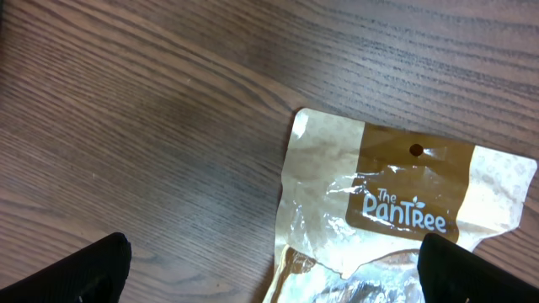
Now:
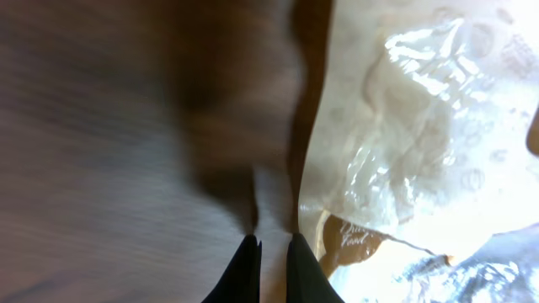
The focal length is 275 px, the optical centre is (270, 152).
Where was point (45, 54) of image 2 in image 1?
[231, 183]
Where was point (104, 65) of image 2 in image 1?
[250, 188]
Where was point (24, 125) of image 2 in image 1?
[215, 206]
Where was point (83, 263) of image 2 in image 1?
[215, 269]
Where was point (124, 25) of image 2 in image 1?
[260, 176]
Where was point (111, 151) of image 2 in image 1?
[243, 219]
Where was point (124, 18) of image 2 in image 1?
[261, 174]
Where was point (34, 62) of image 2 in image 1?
[227, 185]
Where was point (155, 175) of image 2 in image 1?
[258, 231]
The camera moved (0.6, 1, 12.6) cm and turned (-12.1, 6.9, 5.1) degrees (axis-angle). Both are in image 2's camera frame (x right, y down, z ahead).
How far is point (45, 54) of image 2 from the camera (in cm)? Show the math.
Match in image 1: (231, 183)
Lens distortion: small
Corrected for the turn = (231, 183) rotated by (12.1, -6.9, -5.1) degrees = (197, 130)
Disparity in x = 197 - 45 = 152 px
Pixels from centre = 197 - 270 = -73 px
Depth = (focal length * move right - pixels from centre * move ahead) / disparity = (275 * 0.6 - (-73) * 12.6) / 152 = (165 - (-919.8)) / 152 = 1084.8 / 152 = 7.1 cm
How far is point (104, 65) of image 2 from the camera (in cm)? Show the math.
Match in image 1: (250, 188)
Lens distortion: small
Corrected for the turn = (250, 188) rotated by (12.1, -6.9, -5.1) degrees = (217, 133)
Disparity in x = 217 - 104 = 113 px
Pixels from centre = 217 - 270 = -53 px
Depth = (focal length * move right - pixels from centre * move ahead) / disparity = (275 * 0.6 - (-53) * 12.6) / 113 = (165 - (-667.8)) / 113 = 832.8 / 113 = 7.4 cm
